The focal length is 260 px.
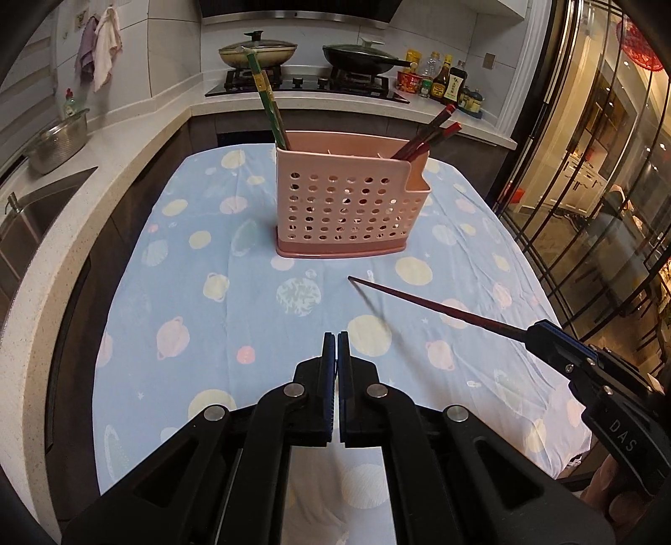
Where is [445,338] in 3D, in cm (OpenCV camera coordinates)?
(13.0, 8.0, 28.2)

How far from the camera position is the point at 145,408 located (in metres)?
0.178

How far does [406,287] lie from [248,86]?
92.0 centimetres

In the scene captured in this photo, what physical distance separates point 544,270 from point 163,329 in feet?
4.233

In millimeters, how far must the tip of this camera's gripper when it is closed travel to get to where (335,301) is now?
164

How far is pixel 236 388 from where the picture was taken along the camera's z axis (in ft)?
0.704

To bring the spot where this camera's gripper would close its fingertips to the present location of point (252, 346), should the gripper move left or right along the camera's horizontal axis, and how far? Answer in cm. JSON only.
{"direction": "left", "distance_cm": 8.5}

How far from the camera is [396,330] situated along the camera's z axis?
281 mm

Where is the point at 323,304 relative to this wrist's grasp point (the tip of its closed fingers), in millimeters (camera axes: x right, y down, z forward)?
(-14, 2, 158)

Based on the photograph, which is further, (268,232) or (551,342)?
(268,232)

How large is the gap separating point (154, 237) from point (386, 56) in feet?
3.408

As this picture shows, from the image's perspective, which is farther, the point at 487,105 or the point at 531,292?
the point at 487,105

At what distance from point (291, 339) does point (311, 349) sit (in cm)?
2.3

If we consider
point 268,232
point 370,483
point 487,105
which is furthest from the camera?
point 487,105

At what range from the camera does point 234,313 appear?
26.3 cm

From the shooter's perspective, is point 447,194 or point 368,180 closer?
point 368,180

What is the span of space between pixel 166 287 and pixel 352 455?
10.95 inches

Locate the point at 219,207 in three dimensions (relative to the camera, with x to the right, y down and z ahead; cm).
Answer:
(-18.4, -10.1, 36.7)

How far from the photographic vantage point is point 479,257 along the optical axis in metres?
0.384

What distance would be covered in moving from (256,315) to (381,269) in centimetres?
16.9

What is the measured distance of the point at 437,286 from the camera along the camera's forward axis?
1.087 feet

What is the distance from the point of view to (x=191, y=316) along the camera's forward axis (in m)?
0.252

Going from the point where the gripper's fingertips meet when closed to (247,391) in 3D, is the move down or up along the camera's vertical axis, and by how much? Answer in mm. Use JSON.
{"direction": "down", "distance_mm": 78}

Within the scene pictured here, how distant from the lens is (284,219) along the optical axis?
285mm

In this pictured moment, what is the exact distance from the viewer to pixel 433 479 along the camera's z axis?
4.2 centimetres

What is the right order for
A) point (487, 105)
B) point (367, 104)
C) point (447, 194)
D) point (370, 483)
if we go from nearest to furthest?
point (370, 483) < point (447, 194) < point (367, 104) < point (487, 105)

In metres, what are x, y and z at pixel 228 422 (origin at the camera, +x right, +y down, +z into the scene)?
(-0.033, 0.046, 0.064)
